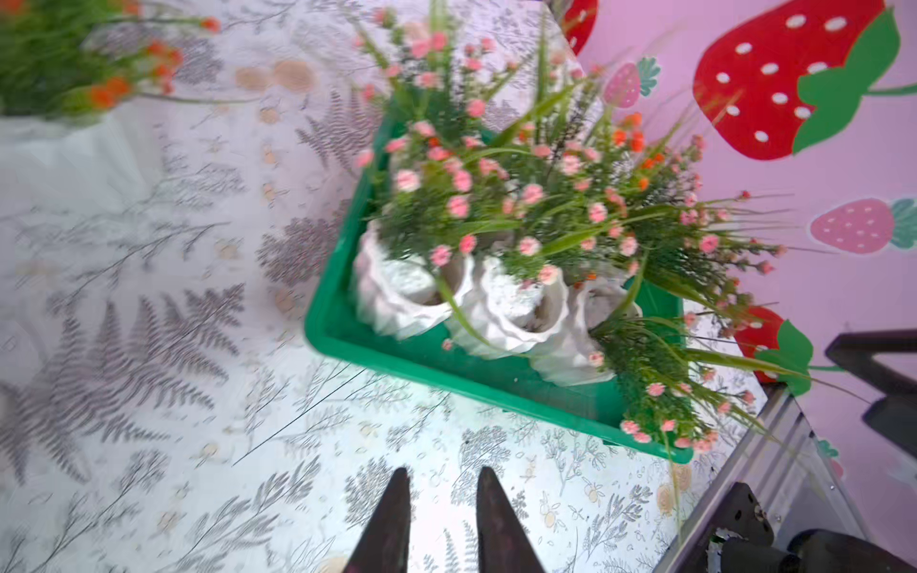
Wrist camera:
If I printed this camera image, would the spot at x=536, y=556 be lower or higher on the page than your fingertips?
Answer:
Lower
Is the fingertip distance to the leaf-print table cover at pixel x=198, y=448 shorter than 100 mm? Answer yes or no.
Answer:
No
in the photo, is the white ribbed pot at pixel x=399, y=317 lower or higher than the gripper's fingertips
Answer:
Higher
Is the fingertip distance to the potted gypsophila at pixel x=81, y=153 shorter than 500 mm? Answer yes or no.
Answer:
Yes
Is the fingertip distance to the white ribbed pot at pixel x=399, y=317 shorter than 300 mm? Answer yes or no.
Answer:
Yes
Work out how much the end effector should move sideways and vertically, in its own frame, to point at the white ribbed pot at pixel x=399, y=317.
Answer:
Left 36 mm, down 30 mm
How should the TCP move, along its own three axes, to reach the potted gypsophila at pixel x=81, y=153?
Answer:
Left 226 mm, up 72 mm, forward 151 mm
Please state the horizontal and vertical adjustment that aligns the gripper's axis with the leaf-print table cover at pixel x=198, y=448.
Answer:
Left 171 mm, down 99 mm
